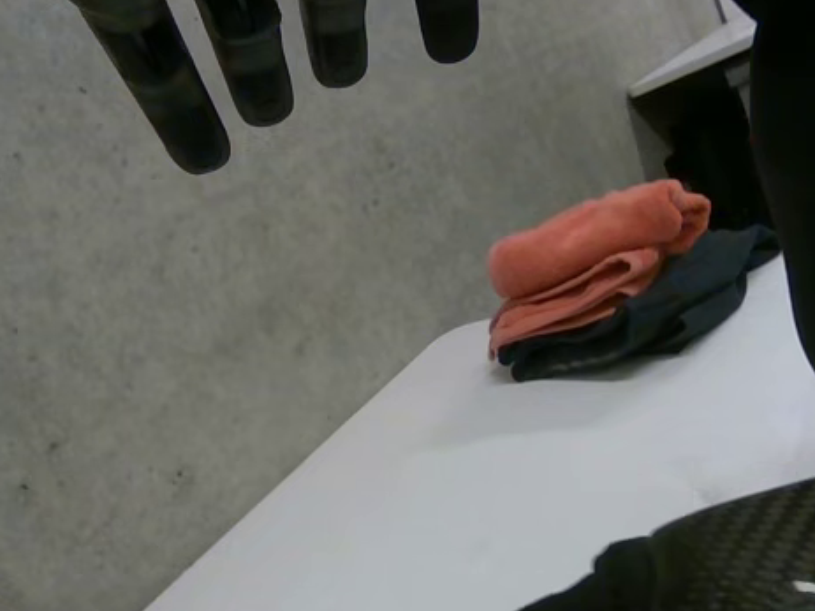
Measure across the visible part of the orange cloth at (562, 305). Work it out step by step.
Real size ≈ 17.5 cm
Opposite edges: (491, 336), (658, 265)
Size in the image = √((658 − 491)² + (336 − 265)²) = 181 px
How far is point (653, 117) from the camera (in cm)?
181.3
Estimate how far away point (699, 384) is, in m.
0.526
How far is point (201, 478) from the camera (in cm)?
69.4
